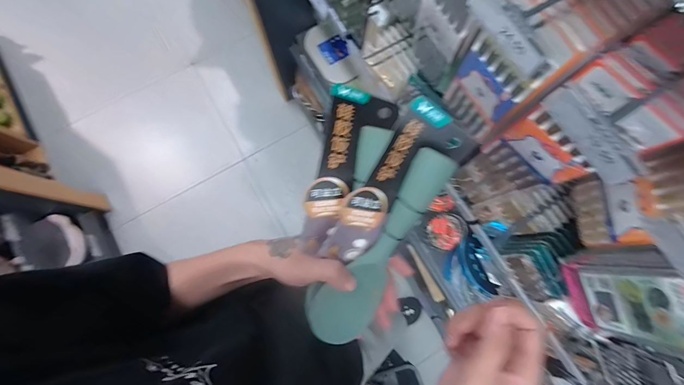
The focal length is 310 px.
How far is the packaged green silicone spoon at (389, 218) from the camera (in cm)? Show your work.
Edges: (449, 115), (312, 332)
Physical size parallel to the image plane ~ 24.2 cm
Apparent size = sqrt((449 - 312)**2 + (332 - 115)**2) = 257 px
Depth = focal length * physical size / apparent size = 310 * 24.2 / 257 = 29.2 cm
